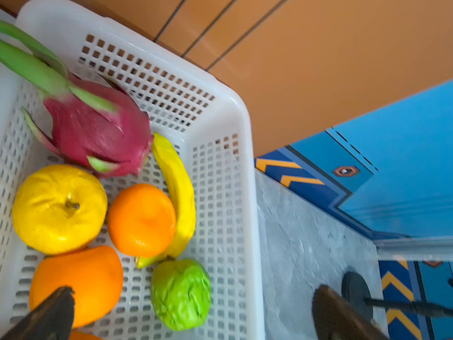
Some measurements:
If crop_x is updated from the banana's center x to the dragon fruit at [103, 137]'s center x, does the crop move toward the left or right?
left
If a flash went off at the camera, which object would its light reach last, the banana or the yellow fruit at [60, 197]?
the banana
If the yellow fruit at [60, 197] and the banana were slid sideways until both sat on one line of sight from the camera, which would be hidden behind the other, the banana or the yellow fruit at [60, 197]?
the banana
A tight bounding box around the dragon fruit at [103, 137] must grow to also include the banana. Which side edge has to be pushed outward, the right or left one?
right
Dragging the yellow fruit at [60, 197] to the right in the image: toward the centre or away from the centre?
toward the centre
